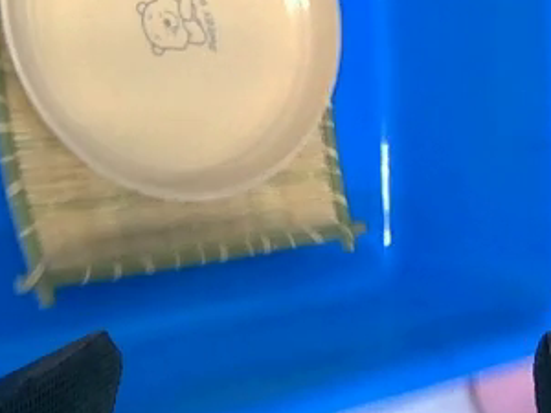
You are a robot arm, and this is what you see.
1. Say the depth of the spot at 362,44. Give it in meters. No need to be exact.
0.51 m.
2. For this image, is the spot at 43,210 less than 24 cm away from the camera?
No.
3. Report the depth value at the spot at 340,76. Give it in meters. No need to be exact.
0.50 m.
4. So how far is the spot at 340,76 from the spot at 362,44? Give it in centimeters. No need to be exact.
3 cm.
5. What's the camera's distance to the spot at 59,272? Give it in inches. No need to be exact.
15 in.
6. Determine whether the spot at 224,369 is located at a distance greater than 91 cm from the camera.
No.
